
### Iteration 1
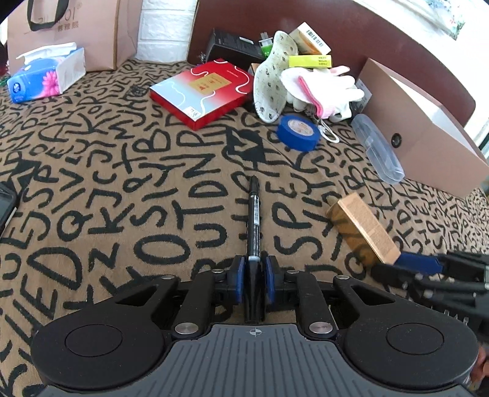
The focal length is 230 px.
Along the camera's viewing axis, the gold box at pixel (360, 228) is 19.0 cm out.

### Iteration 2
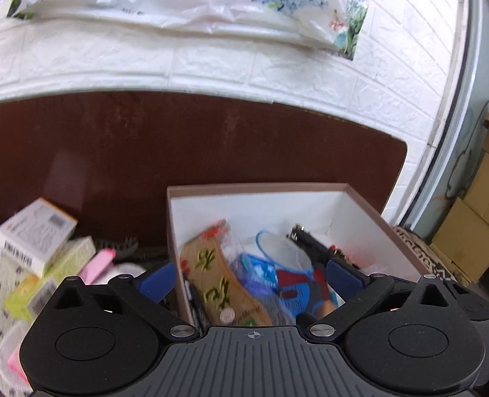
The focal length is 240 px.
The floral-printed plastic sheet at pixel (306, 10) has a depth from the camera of 20.7 cm.
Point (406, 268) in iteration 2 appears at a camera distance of 27.3 cm.
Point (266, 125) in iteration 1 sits 29.4 cm from the camera.

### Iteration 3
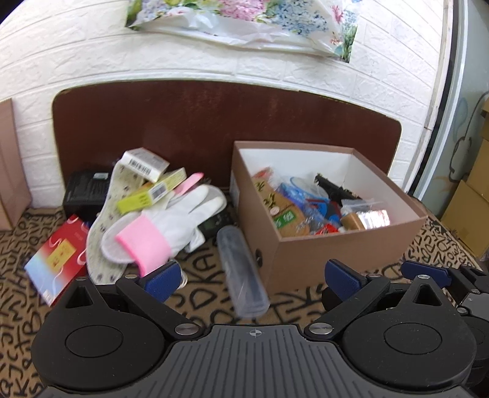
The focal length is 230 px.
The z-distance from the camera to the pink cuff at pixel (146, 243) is 27.2 cm.
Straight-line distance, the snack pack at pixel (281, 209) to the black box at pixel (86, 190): 34.5 cm.

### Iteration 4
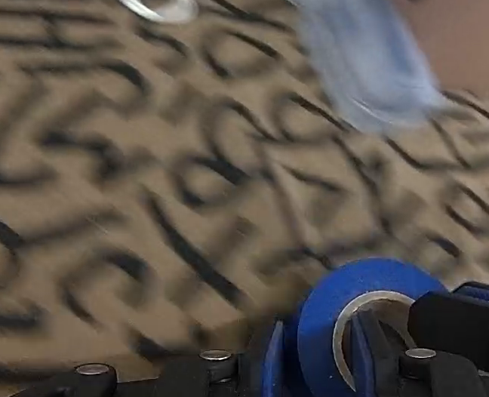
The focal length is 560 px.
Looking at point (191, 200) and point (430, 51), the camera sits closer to point (191, 200).
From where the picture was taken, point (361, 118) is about 23.1 cm away.
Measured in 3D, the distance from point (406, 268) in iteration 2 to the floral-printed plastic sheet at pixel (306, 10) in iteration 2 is 36.3 cm.
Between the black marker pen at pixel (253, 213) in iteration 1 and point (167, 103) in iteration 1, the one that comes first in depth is the black marker pen at pixel (253, 213) in iteration 1.

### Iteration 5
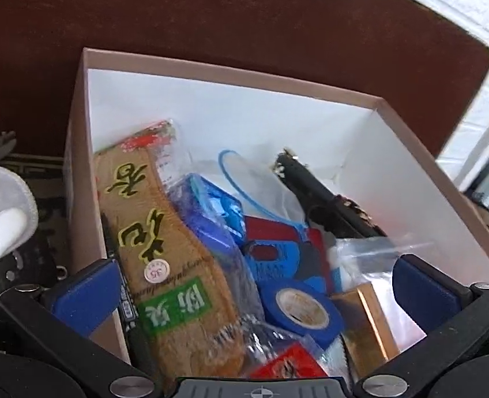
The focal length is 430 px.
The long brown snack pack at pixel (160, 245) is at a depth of 25.9 cm.
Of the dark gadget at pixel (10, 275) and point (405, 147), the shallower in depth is the dark gadget at pixel (10, 275).
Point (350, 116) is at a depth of 42.4 cm.
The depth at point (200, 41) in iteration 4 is 23.2 cm.
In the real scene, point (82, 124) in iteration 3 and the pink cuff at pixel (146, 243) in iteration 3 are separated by 28.3 cm, point to point.
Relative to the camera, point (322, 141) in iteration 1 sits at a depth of 30.8 cm.
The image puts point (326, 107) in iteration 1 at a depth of 28.1 cm.
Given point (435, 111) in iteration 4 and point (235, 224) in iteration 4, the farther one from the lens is point (435, 111) in iteration 4.
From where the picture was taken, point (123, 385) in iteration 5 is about 6.5 cm away.
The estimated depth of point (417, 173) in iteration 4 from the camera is 23.1 cm.
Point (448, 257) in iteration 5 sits 34.8 cm from the camera.
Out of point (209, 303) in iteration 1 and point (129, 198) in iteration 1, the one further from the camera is point (129, 198) in iteration 1.
